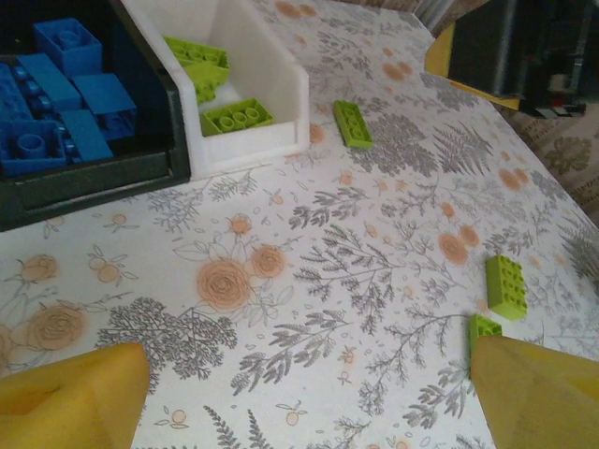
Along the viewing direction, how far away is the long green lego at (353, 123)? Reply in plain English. The z-distance from the camera to the long green lego at (353, 123) is 16.8 inches.
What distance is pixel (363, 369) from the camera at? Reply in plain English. The distance between the lens and pixel (363, 369) is 11.1 inches.
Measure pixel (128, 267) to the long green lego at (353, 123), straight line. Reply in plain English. Measured in 3D, the distance from pixel (128, 267) to the long green lego at (353, 123) is 11.6 inches.
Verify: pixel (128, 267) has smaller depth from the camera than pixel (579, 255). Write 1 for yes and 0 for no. 1
